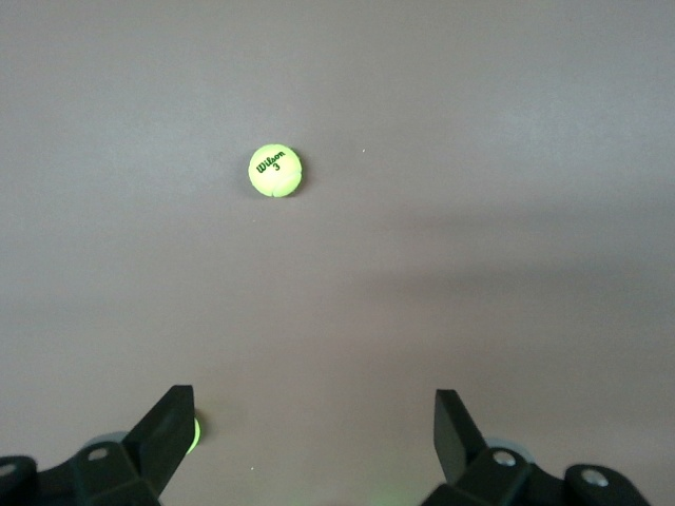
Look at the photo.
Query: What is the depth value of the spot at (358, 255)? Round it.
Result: The depth is 24 inches.
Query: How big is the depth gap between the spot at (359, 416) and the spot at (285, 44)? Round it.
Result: 4 inches, approximately.
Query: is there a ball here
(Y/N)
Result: Y
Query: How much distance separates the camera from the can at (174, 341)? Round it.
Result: I can't answer that: there isn't a can in the photo.
